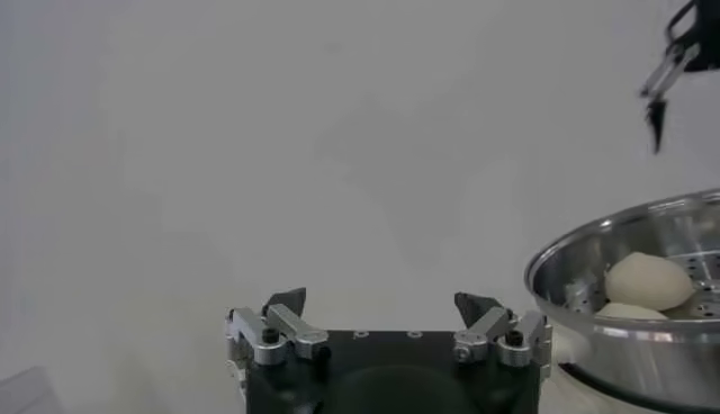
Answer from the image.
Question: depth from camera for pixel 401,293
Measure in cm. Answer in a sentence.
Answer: Along the camera's viewing axis, pixel 401,293 is 68.9 centimeters out.

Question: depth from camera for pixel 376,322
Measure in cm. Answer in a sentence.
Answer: Along the camera's viewing axis, pixel 376,322 is 69.1 centimeters out.

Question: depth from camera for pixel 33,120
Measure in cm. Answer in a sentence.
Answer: Along the camera's viewing axis, pixel 33,120 is 67.8 centimeters out.

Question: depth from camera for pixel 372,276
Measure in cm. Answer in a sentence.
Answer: Along the camera's viewing axis, pixel 372,276 is 68.8 centimeters out.

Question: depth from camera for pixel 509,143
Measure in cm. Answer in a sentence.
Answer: Along the camera's viewing axis, pixel 509,143 is 68.8 centimeters out.

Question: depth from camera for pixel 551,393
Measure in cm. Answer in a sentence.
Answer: Along the camera's viewing axis, pixel 551,393 is 34.0 centimeters out.

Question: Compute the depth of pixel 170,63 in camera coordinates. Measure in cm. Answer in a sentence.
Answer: The distance between the lens and pixel 170,63 is 69.0 centimeters.

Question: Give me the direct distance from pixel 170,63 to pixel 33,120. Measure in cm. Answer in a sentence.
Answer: The straight-line distance between pixel 170,63 and pixel 33,120 is 27.1 centimeters.

